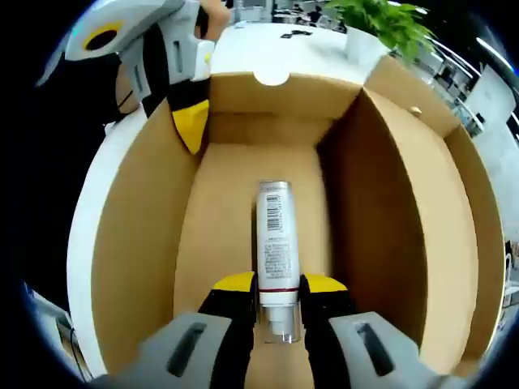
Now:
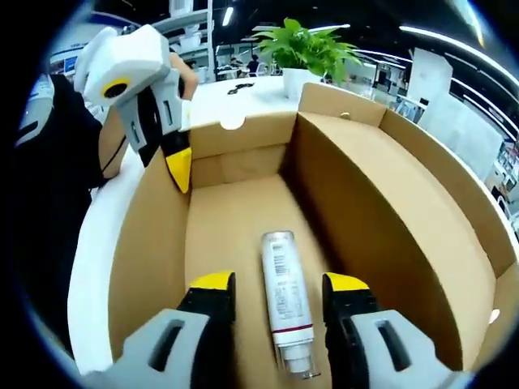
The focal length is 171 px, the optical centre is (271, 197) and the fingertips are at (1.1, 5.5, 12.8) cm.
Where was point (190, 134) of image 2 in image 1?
[209, 83]
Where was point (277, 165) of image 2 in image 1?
[316, 140]
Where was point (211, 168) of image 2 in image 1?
[235, 126]
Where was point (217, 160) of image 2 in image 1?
[244, 118]
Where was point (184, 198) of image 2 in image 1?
[194, 155]
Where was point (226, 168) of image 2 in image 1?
[253, 130]
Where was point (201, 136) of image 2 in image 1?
[225, 87]
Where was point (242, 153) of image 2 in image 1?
[277, 117]
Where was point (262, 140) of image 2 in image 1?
[305, 108]
